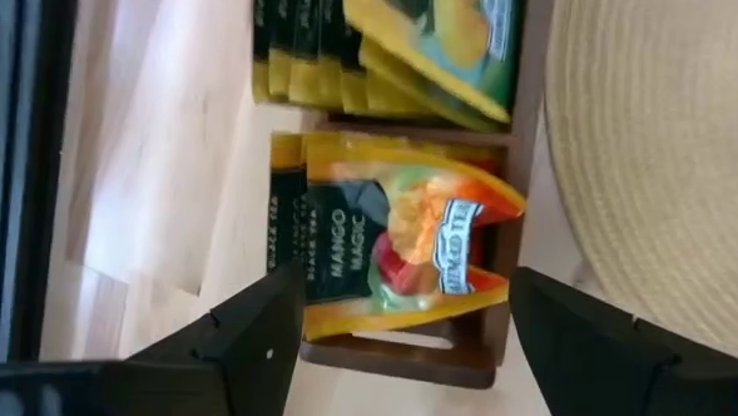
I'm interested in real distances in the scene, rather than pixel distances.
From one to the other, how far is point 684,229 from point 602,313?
134mm

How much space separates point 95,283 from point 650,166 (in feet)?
0.971

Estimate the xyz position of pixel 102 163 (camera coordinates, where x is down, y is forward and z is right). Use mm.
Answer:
(-24, 222, -146)

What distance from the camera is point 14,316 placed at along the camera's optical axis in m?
0.244

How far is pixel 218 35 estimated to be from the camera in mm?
196

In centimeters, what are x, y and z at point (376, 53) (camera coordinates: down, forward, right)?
(-3.8, 9.9, 0.2)

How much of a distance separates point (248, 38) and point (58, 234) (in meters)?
0.164

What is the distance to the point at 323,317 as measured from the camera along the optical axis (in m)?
0.141

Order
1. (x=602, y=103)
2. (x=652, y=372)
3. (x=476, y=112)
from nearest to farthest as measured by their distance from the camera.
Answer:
(x=652, y=372) → (x=476, y=112) → (x=602, y=103)

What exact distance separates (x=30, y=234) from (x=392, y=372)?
0.746 ft

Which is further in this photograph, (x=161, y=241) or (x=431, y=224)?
(x=161, y=241)

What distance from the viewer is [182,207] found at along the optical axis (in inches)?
8.55

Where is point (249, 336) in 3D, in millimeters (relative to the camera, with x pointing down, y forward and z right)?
(22, 69, -20)

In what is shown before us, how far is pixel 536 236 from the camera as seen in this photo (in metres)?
0.186

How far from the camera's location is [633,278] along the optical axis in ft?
0.590

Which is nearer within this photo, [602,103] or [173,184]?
[602,103]

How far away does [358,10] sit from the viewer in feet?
0.293

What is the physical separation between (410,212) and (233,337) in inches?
3.14

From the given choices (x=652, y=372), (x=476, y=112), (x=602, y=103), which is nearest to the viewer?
(x=652, y=372)

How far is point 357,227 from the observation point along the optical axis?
0.442 ft

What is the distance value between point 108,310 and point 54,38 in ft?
0.495

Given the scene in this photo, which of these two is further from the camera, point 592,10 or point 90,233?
point 90,233

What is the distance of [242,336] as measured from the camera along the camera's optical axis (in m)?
0.066
